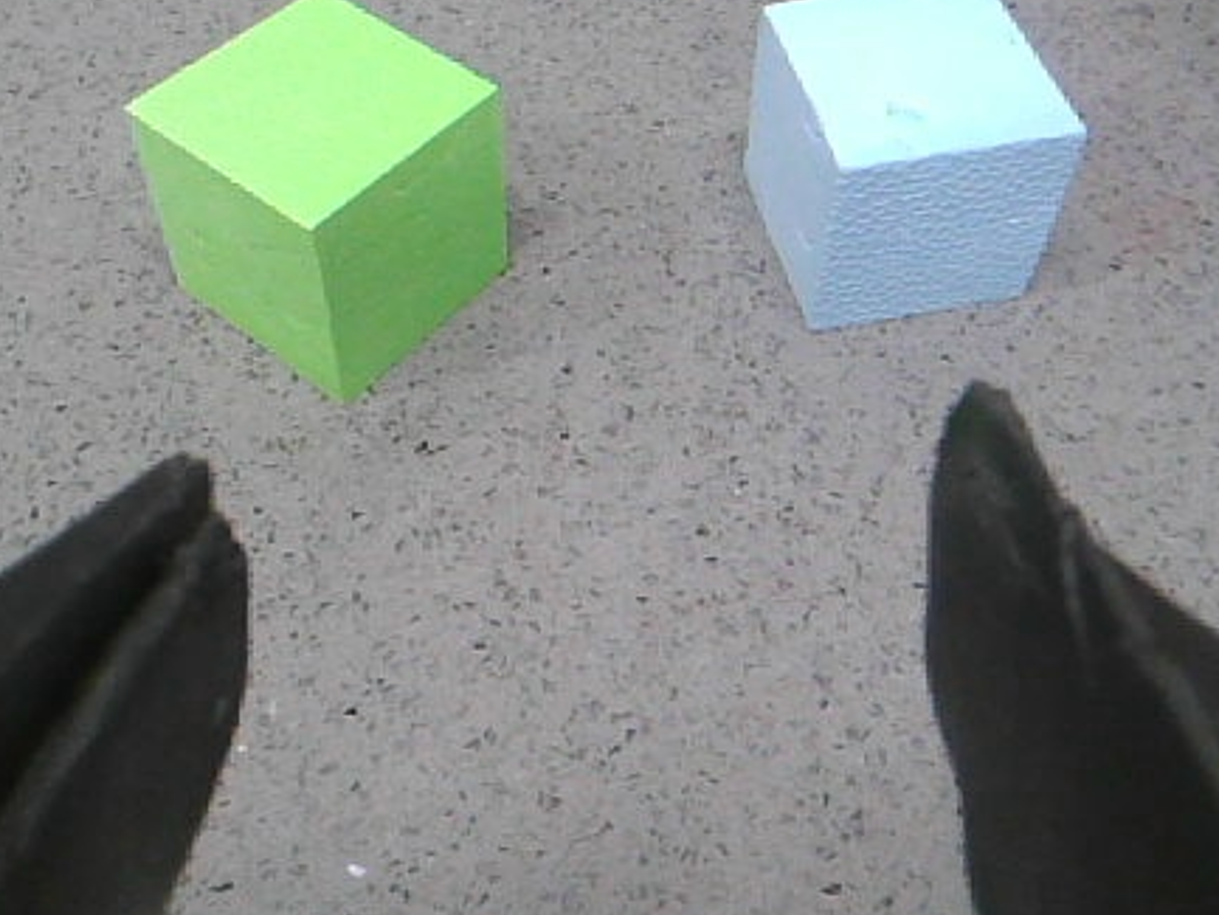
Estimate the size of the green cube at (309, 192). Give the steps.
Real span ≈ 8.9 cm
Endpoints: (194, 293), (458, 65)
Span in pixels = sqrt((458 - 194)^2 + (293 - 65)^2) = 349 px
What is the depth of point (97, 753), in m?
0.085
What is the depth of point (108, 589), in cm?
9.0
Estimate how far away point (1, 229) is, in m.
0.368
